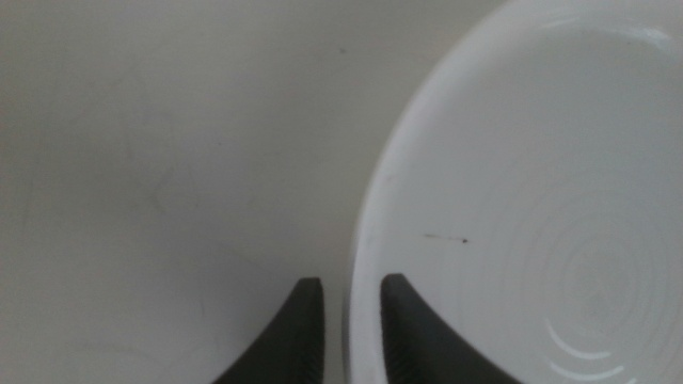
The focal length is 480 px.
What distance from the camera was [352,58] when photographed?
131 mm

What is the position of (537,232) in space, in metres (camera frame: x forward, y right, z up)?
(0.143, 0.056, -0.011)

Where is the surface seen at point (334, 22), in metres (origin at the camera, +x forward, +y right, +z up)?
(0.130, -0.003, 0.046)

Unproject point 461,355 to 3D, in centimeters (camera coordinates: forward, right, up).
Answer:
(8.0, 1.9, -2.7)

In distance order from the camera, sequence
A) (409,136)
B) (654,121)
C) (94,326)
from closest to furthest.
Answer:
(94,326) → (409,136) → (654,121)

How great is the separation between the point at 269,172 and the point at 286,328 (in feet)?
0.152

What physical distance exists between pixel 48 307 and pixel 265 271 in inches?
1.92

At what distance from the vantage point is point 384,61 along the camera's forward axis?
0.134 m

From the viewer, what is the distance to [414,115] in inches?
5.31

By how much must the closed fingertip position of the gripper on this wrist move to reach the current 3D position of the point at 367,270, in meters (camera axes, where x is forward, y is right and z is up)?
(0.012, 0.002, 0.008)

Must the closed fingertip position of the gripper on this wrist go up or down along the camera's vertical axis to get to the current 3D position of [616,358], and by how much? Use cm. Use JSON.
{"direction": "down", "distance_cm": 2.3}

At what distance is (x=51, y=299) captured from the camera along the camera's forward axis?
10.9 cm

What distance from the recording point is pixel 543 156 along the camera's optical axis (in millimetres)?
144

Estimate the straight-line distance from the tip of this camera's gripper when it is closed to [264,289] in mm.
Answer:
26

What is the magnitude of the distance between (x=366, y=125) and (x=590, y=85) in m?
0.073

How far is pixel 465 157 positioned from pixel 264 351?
8.2 centimetres

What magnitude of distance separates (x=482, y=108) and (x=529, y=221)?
36mm

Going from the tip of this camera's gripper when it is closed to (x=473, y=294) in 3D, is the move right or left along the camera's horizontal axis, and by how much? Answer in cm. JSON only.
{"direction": "right", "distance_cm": 3.2}

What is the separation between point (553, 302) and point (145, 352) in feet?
0.371

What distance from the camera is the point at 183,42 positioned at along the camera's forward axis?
11.8 cm

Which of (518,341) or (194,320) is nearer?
(194,320)

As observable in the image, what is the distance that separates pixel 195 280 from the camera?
11.9 cm

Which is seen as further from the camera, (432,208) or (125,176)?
(432,208)

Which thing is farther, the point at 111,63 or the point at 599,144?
the point at 599,144

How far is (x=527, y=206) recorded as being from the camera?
0.467 feet

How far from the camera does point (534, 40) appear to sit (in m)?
0.143

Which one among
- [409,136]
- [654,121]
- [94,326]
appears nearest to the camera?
[94,326]
